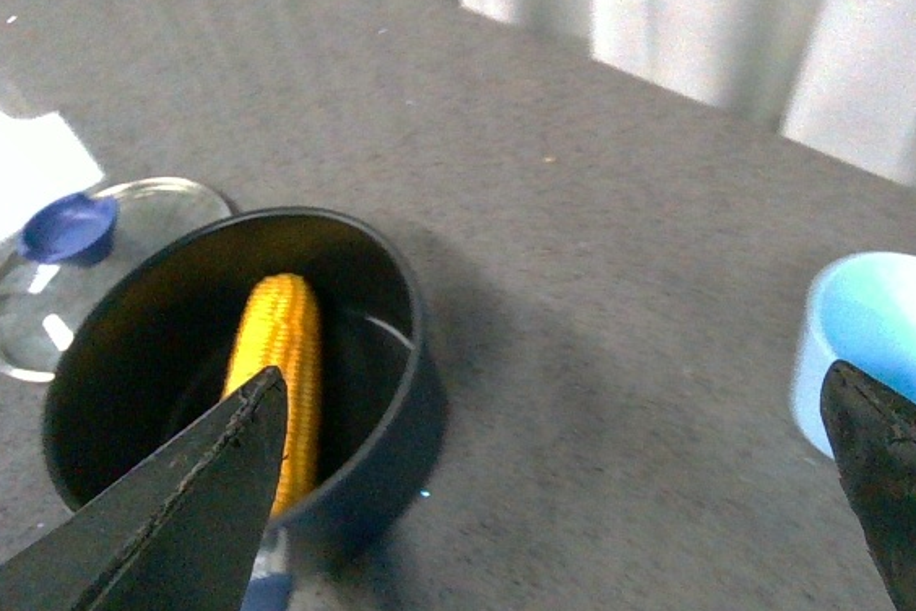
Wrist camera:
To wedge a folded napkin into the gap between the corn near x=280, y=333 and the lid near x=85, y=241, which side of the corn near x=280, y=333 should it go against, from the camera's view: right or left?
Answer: left
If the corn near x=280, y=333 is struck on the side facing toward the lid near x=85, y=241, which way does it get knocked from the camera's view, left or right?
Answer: right
